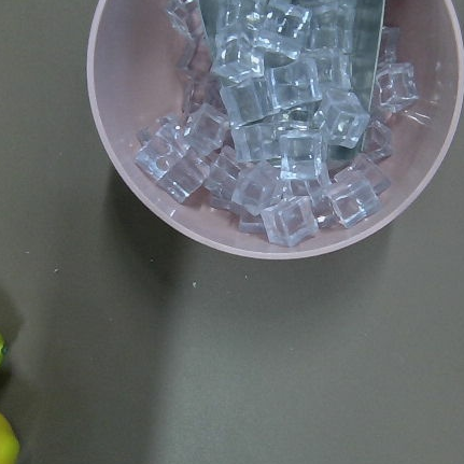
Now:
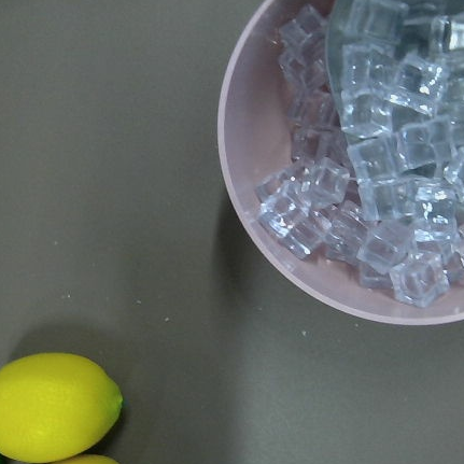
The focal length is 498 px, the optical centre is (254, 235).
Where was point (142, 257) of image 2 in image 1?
[32, 208]
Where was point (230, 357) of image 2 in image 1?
[121, 309]
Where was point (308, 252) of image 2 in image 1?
[187, 196]
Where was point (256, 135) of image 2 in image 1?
[141, 81]
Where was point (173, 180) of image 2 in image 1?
[66, 130]
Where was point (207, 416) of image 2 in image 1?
[96, 367]
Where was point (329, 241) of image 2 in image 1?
[211, 188]
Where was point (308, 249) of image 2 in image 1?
[188, 193]
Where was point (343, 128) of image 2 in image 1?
[215, 70]
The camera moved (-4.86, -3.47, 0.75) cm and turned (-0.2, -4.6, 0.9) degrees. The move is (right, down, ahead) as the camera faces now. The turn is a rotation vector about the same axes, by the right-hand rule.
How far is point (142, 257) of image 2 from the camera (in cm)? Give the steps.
Match in image 1: (32, 208)
Lens distortion: small
Corrected for the turn = (32, 208) rotated by (0.2, 4.6, -0.9) degrees = (78, 210)
Shift in x = 78 - 142 = -64 px
Pixels from centre = 78 - 254 = -176 px
Depth = (focal length * move right - pixels from centre * move ahead) / shift = (498 * (-4.86) - (-176) * 0.75) / (-64) = (-2420.28 - (-132)) / (-64) = -2288.28 / (-64) = 35.8 cm
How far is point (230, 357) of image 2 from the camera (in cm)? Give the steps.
Match in image 1: (121, 309)
Lens distortion: small
Corrected for the turn = (121, 309) rotated by (0.2, 4.6, -0.9) degrees = (164, 308)
Shift in x = 164 - 230 = -66 px
Pixels from centre = 164 - 254 = -90 px
Depth = (focal length * move right - pixels from centre * move ahead) / shift = (498 * (-4.86) - (-90) * 0.75) / (-66) = (-2420.28 - (-67.5)) / (-66) = -2352.78 / (-66) = 35.6 cm
